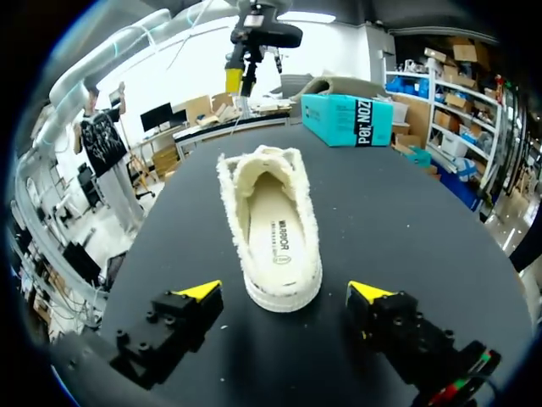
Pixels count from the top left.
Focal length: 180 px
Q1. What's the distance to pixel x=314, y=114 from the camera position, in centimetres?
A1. Approximately 52.4cm.

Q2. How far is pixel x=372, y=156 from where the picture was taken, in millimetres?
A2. Approximately 416mm.

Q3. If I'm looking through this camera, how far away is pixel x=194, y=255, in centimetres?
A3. Approximately 21.2cm.

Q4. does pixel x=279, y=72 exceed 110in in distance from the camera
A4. No.

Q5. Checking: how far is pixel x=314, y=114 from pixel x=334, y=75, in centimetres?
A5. Approximately 322.2cm.

